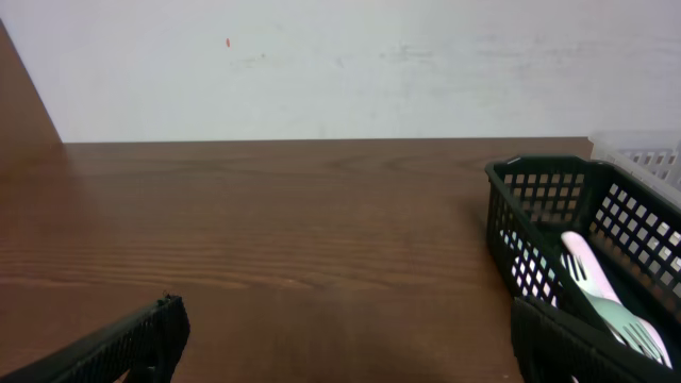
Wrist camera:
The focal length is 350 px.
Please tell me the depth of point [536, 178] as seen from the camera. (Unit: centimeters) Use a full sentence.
From the lens, point [536, 178] is about 34.8 cm away.
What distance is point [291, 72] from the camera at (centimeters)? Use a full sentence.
The distance between the lens and point [291, 72] is 56.2 cm.
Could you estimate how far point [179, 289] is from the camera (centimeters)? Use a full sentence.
The estimated depth of point [179, 289] from the camera is 32.6 cm.
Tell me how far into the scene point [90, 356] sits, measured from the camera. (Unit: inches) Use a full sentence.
The distance from the camera to point [90, 356] is 2.5 in.
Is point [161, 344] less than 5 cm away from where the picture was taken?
Nope
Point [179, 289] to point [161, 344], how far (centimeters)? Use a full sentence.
Point [179, 289] and point [161, 344] are 26.9 cm apart.
